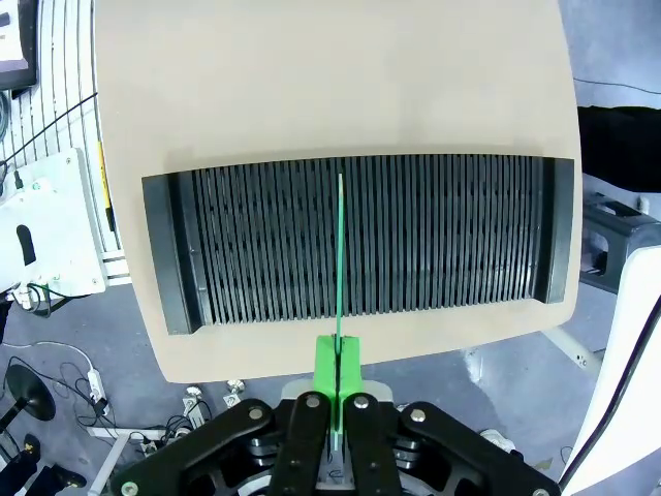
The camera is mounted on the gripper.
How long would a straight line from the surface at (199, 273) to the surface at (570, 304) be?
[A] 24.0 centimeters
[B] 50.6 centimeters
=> B
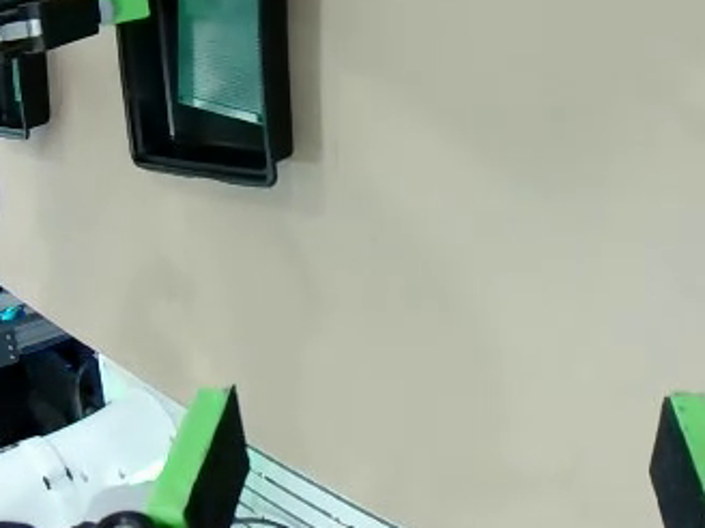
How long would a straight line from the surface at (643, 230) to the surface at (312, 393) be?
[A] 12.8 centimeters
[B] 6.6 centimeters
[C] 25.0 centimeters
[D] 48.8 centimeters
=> C
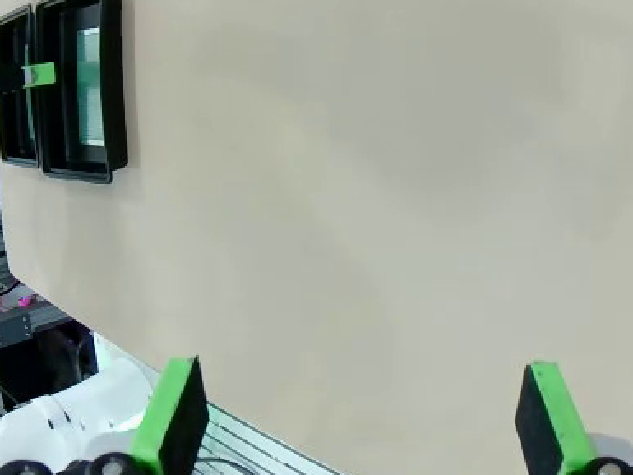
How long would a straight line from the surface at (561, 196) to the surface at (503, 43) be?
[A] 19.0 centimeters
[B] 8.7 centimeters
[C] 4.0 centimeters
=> B
